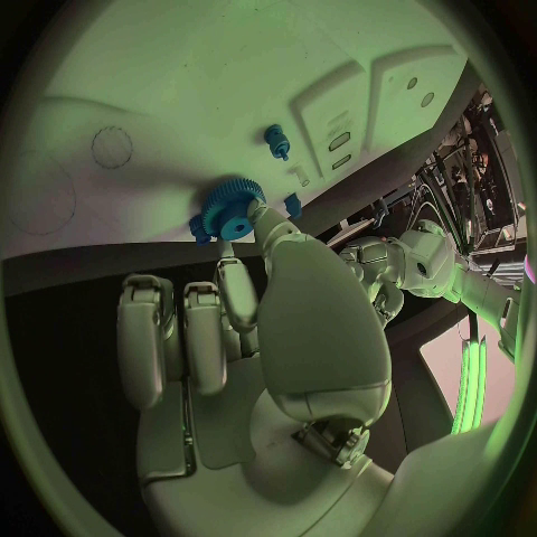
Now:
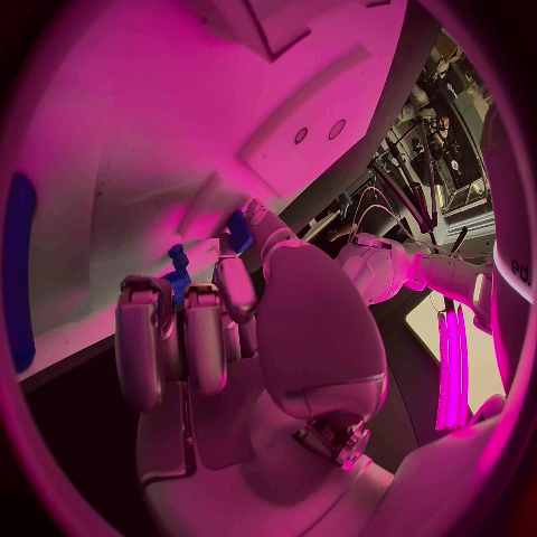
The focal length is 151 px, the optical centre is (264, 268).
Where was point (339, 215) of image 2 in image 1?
[372, 223]
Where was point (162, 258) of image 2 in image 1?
[257, 134]
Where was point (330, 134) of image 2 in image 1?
[421, 102]
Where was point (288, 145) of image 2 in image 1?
[401, 86]
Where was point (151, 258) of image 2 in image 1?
[251, 119]
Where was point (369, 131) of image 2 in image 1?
[433, 127]
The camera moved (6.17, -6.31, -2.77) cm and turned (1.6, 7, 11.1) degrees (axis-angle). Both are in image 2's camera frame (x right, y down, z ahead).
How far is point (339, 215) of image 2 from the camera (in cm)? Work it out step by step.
Same point in image 1: (372, 223)
Lens distortion: too large to triangulate
Depth by eye ≈ 139.5 cm
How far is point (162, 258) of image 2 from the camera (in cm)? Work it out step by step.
Same point in image 1: (257, 134)
Lens distortion: too large to triangulate
Depth by eye ≈ 11.8 cm
